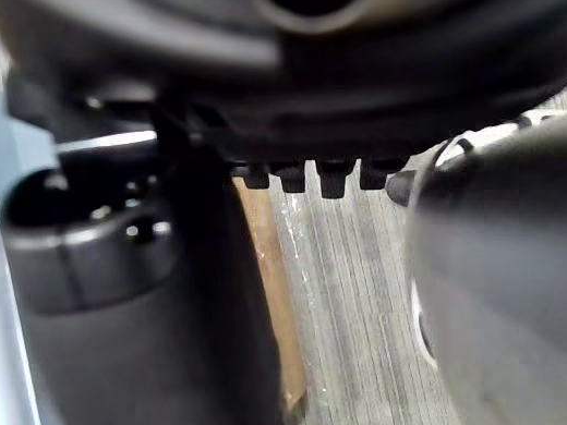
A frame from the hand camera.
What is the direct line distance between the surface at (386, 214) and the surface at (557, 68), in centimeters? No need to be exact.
57cm
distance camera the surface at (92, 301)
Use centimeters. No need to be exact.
5cm
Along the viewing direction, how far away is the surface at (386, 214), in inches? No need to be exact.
24in
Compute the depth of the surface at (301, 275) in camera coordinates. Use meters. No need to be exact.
0.71m
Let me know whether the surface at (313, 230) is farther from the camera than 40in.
nope
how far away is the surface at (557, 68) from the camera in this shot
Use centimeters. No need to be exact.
6cm
